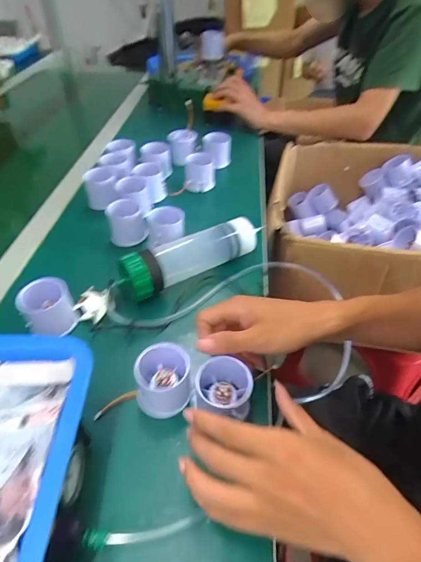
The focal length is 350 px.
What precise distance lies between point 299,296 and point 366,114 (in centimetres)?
48.0

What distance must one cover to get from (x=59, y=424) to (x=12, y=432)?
33mm

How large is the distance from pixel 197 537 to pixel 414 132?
1.06m

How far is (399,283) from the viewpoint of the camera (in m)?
0.57

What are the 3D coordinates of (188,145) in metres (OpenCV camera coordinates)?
(-0.045, -0.281, 0.735)

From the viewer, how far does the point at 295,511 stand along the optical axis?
0.24 m

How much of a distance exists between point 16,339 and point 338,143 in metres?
0.80

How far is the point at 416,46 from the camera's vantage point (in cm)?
77.7

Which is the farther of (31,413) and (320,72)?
(320,72)

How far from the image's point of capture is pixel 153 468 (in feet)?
1.09

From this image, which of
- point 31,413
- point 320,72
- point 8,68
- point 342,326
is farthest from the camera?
point 320,72

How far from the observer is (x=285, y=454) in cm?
24.9

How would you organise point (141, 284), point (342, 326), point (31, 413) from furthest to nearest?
point (141, 284) → point (342, 326) → point (31, 413)

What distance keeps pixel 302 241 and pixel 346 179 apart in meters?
0.40

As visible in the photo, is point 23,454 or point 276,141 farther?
point 276,141

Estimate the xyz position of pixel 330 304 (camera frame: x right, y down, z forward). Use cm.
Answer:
(11.9, 2.3, 35.1)

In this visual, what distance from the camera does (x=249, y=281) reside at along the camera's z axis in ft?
1.62

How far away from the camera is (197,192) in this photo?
676 millimetres

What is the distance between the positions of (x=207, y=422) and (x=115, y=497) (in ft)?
0.37

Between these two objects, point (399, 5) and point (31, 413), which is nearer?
point (31, 413)

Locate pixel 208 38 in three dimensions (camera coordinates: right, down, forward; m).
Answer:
(-0.006, -0.678, 0.989)

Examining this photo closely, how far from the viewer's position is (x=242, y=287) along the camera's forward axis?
1.597 ft

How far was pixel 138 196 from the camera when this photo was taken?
22.06 inches
